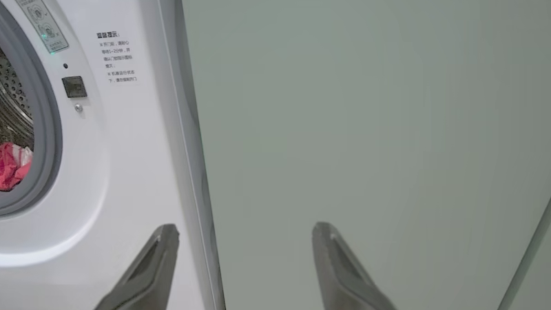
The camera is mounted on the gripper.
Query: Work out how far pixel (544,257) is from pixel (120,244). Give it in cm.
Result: Straight line: 58.6 cm.
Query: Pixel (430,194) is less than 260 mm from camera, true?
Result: nope
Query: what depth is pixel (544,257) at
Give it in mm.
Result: Roughly 471 mm from the viewpoint.
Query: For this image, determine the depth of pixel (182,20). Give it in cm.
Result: It's about 35.5 cm away.
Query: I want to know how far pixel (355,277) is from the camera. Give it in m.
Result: It's roughly 0.085 m from the lens.
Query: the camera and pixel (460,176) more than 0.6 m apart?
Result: nope
